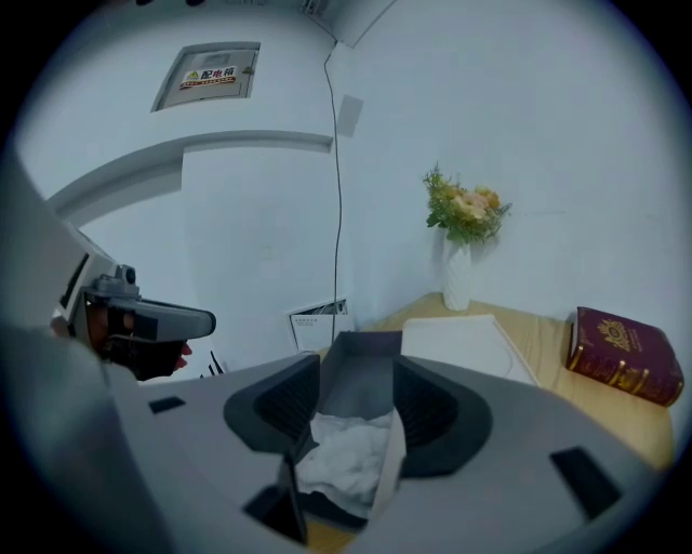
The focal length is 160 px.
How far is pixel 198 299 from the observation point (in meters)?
0.506

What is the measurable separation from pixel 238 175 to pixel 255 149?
0.144 m

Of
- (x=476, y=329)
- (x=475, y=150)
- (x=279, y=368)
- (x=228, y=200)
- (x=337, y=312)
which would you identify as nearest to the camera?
(x=279, y=368)

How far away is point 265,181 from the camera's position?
1.939ft

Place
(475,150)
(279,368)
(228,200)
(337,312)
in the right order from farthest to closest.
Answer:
(337,312) → (228,200) → (475,150) → (279,368)

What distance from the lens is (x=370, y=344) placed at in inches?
10.30

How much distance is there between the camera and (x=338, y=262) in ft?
2.670

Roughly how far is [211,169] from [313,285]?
0.675 metres

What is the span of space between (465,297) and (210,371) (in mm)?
910

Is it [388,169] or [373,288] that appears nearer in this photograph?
[388,169]

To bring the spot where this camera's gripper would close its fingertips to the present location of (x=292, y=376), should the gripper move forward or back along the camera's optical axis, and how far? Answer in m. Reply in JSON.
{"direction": "back", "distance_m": 0.040}

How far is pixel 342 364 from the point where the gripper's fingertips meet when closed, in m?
0.183

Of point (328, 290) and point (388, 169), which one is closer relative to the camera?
point (388, 169)

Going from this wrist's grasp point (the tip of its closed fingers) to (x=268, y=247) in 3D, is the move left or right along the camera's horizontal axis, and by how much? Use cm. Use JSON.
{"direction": "left", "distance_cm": 33.3}

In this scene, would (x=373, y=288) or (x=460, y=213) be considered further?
(x=373, y=288)

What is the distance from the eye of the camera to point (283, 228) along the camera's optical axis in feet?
2.163

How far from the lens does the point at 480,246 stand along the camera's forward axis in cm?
35.5

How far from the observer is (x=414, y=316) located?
0.393m

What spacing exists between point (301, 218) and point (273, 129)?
1.383 ft

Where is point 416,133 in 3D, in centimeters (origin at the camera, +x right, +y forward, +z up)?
(22.0, 41.7, 46.4)

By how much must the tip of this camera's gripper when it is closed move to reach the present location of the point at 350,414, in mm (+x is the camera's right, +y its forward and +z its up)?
(8, 63, -125)

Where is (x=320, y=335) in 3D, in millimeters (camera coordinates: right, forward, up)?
(-133, 704, -279)

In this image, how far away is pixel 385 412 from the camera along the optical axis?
16.5cm

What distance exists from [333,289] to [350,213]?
38.9 cm

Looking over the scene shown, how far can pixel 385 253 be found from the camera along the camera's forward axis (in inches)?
26.22

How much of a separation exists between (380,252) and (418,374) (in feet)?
2.123

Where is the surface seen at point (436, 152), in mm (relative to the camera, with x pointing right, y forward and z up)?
(258, 387, 366)
